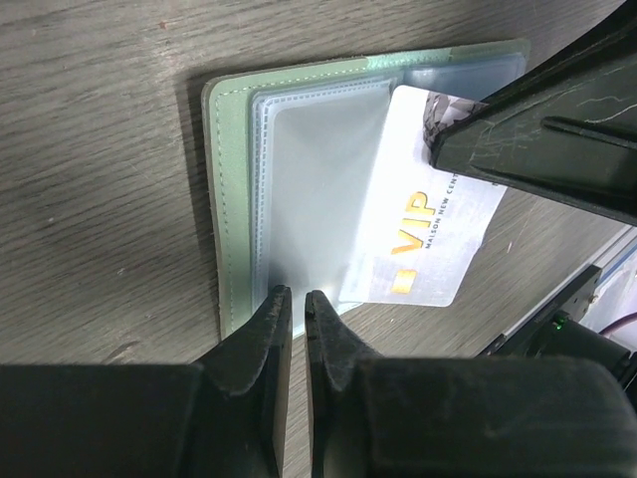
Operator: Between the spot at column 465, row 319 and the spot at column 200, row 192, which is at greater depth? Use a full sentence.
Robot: Between the spot at column 465, row 319 and the spot at column 200, row 192, the object deeper in the scene is the spot at column 465, row 319.
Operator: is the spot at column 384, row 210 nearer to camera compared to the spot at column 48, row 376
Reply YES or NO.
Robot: NO.
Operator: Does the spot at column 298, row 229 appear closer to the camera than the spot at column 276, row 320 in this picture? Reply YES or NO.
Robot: NO.
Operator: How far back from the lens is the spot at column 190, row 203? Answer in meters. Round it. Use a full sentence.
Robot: The camera is separated from the spot at column 190, row 203 by 0.12 metres.
